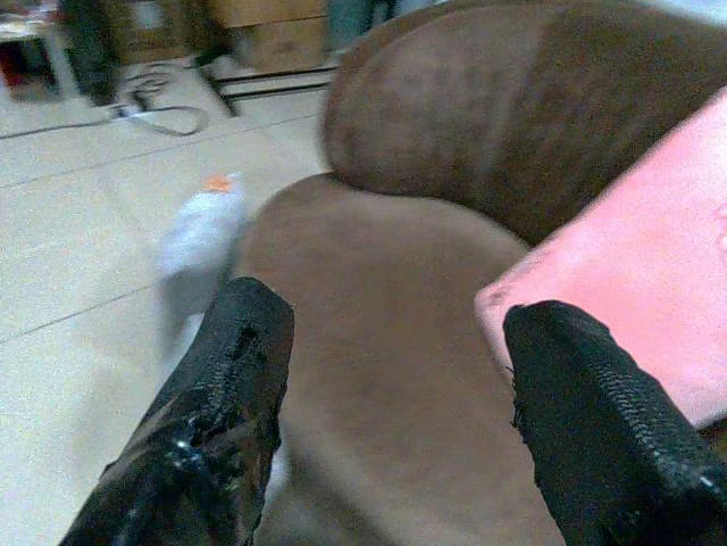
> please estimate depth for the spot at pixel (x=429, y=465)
49.4 centimeters
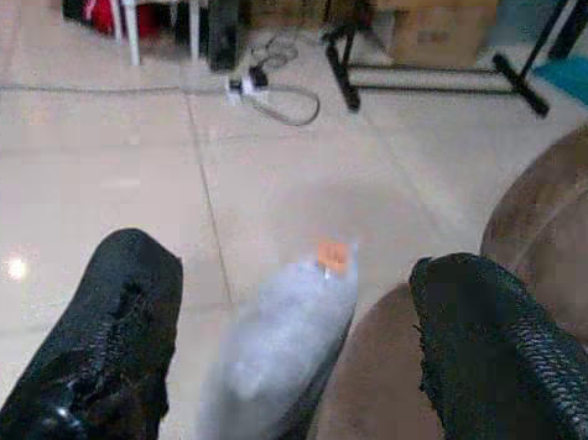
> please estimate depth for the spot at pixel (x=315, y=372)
59.4 centimeters
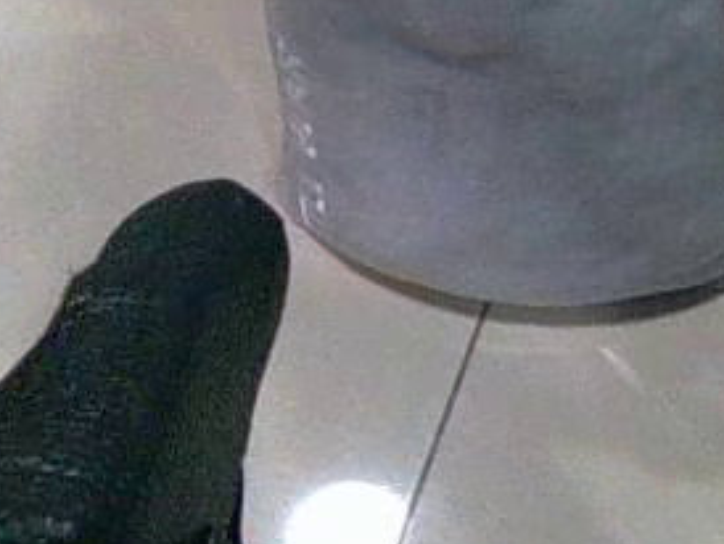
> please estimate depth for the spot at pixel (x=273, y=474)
61.4 centimeters
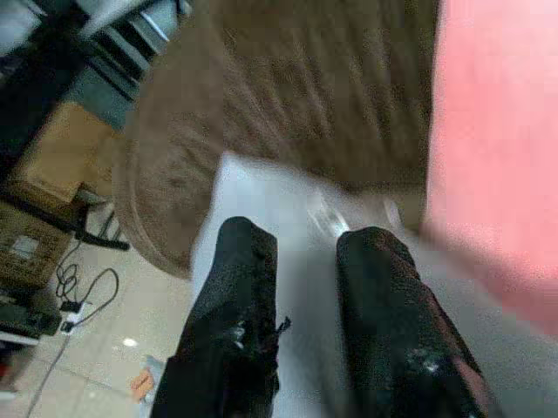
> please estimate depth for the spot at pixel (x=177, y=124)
51.0 centimeters
